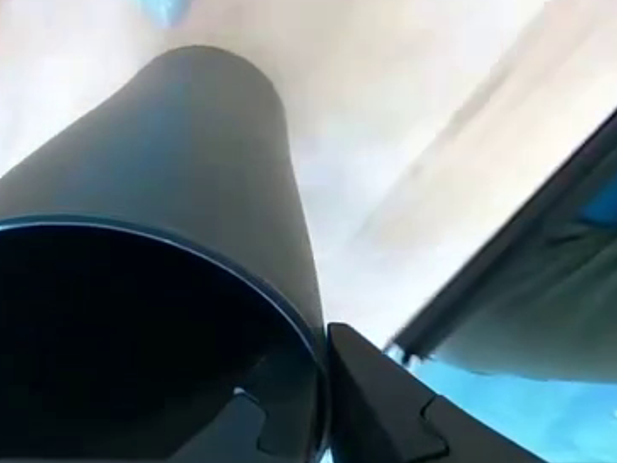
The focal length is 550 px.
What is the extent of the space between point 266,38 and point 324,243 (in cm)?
9.1

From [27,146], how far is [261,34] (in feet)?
0.345

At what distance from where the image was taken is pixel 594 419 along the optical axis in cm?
125.5

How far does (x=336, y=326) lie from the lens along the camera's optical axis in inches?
4.15

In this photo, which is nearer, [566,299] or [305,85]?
[305,85]

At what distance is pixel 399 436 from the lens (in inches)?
2.52

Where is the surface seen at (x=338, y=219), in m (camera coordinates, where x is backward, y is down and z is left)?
(-0.244, -0.005, -0.013)

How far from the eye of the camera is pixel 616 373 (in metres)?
0.546

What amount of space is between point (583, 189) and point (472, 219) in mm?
48

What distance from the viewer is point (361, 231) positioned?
24.7cm

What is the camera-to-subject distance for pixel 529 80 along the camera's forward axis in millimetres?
220

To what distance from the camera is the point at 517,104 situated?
224 millimetres

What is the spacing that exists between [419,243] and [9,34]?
18.6cm

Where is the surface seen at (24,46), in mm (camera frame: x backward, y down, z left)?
(-201, -69, 106)

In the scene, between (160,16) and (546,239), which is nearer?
(160,16)

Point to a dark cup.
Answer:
(155,238)

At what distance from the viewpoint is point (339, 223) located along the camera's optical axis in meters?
0.245

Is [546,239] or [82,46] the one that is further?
[546,239]
